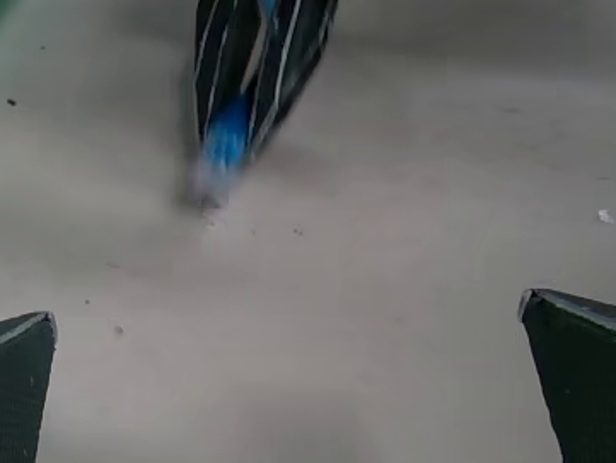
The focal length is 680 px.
Q1. Tell me how much more distant the point at [357, 393] is than the point at [562, 322]. Give it in cm.
A1. 5.3 cm.

Q2. checking depth order, the point at [330, 202] or the point at [604, 364] nearer the camera?
A2. The closer one is the point at [604, 364].

Q3. Can you tell how far the point at [226, 270] is from the camera? Give it in cm.
A3. It's about 16.8 cm away.

